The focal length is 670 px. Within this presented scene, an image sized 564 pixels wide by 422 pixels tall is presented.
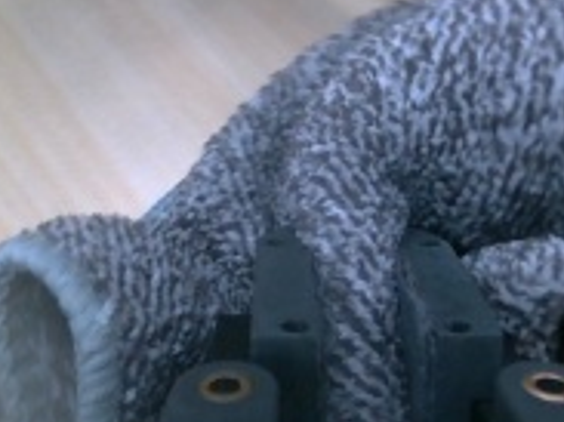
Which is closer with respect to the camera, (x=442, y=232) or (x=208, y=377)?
(x=208, y=377)

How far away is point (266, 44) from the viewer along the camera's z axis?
16.3 cm

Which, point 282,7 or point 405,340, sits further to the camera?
point 282,7

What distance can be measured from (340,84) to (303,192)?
1.7 cm

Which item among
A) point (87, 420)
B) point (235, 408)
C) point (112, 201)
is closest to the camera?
point (235, 408)

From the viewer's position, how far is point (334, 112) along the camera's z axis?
0.10 meters

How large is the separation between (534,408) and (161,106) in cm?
11.9

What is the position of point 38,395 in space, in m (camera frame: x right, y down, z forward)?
(-0.034, 0.026, 0.093)

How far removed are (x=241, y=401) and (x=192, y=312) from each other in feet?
0.09

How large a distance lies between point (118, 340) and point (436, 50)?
59mm

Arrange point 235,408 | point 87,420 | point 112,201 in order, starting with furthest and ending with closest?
point 112,201
point 87,420
point 235,408

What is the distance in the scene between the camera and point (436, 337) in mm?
71

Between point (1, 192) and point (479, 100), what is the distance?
0.12m

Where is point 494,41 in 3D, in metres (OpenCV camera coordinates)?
(0.029, -0.023, 0.093)

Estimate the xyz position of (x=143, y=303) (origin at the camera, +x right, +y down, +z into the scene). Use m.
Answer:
(-0.018, 0.012, 0.089)

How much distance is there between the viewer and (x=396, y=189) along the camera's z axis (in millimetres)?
93

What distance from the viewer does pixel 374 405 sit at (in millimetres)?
78

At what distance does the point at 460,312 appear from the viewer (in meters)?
0.07

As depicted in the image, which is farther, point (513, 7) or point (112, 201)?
point (112, 201)

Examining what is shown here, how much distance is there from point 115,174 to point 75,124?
0.78 inches

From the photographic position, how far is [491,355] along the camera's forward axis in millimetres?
71

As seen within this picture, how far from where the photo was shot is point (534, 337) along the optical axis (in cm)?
8.5

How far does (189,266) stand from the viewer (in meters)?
0.10
